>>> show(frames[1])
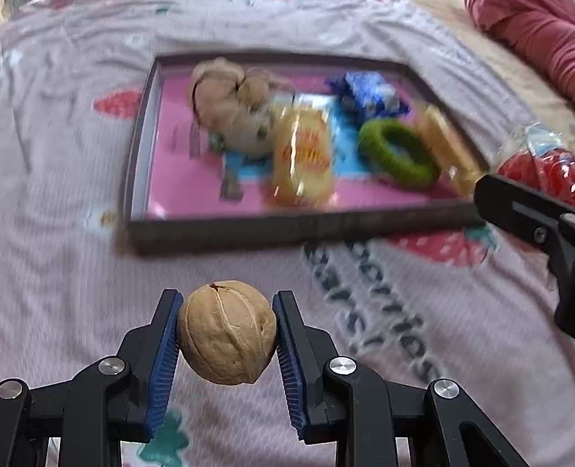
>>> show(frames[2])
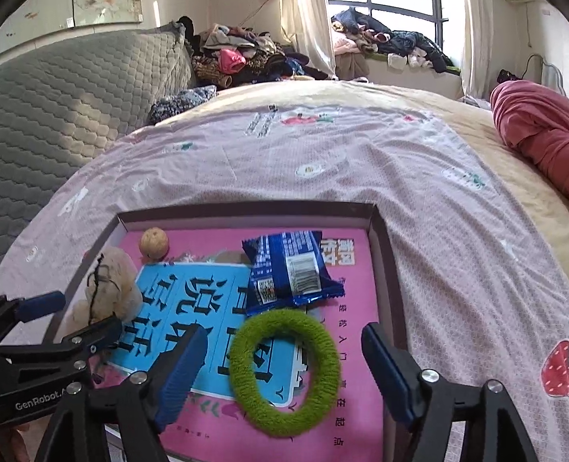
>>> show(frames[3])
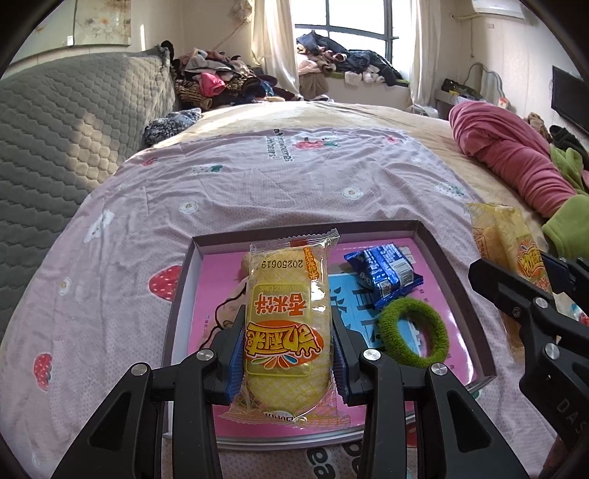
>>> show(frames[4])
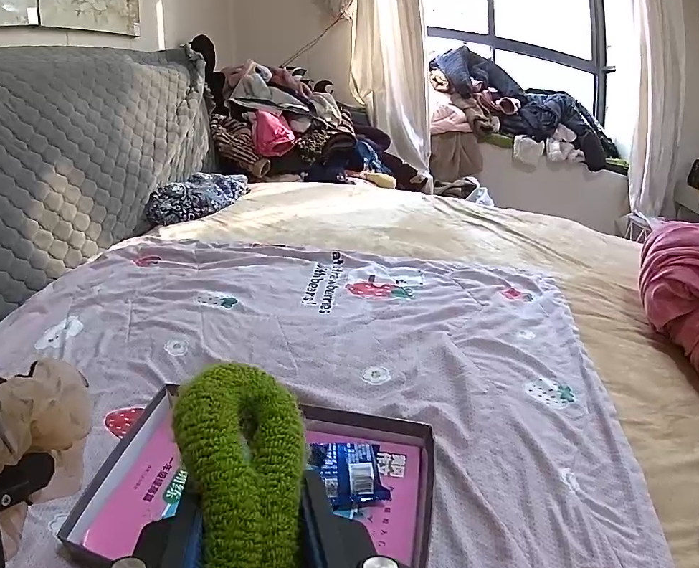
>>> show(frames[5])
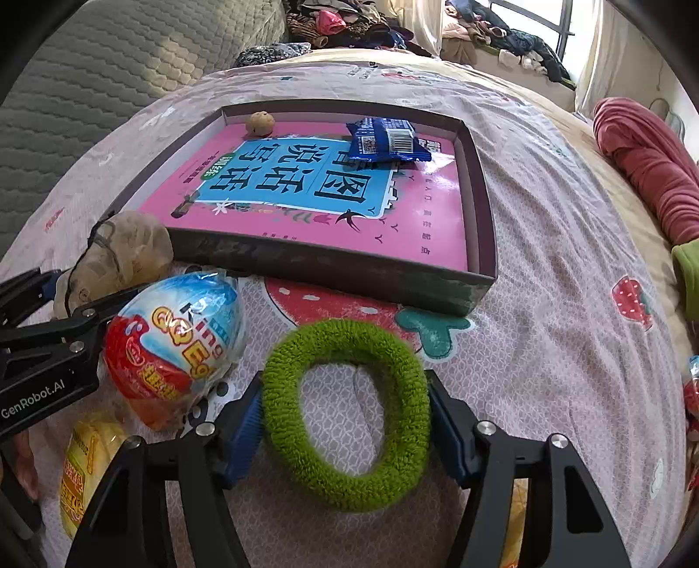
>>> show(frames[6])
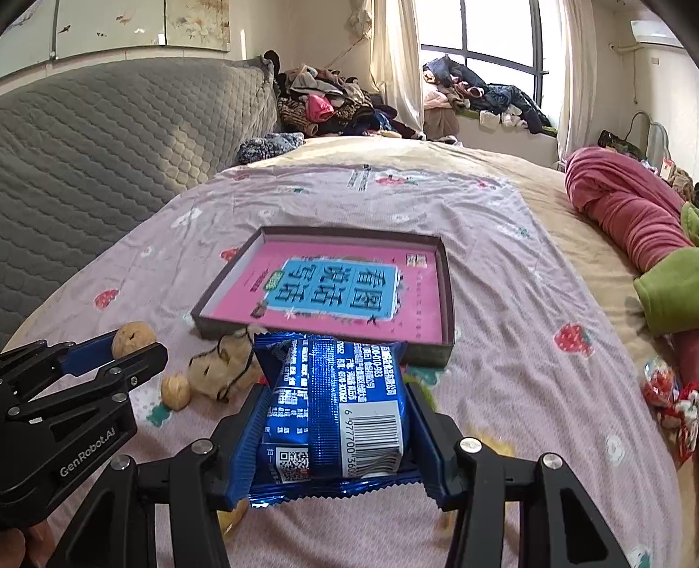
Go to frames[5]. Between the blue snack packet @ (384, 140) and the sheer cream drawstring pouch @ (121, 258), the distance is 20.7 cm.
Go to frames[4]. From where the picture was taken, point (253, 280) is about 77.1 cm away.
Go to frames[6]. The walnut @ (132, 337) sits 14.3 cm from the camera.
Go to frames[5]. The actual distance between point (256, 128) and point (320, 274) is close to 21.8 cm.
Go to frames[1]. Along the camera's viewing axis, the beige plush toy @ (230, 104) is 25.3 cm out.
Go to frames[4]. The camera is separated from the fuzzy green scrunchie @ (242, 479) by 9.1 cm.
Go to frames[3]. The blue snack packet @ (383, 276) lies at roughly 22.2 cm from the camera.
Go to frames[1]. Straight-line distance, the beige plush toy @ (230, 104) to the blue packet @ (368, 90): 15.4 cm.
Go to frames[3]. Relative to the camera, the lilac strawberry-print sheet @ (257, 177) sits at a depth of 40.3 cm.
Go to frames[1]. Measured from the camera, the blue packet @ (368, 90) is 32.6 cm away.
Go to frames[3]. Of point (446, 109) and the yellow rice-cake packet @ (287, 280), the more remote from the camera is point (446, 109).
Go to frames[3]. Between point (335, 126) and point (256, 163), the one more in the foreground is point (256, 163).
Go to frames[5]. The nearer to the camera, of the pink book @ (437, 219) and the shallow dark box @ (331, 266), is the shallow dark box.
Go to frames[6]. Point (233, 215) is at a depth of 60.1 cm.
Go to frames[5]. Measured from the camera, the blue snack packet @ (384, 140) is 19.3 cm away.
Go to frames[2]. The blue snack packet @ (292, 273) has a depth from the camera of 17.1 cm.
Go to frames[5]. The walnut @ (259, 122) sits 23.1 cm from the camera.
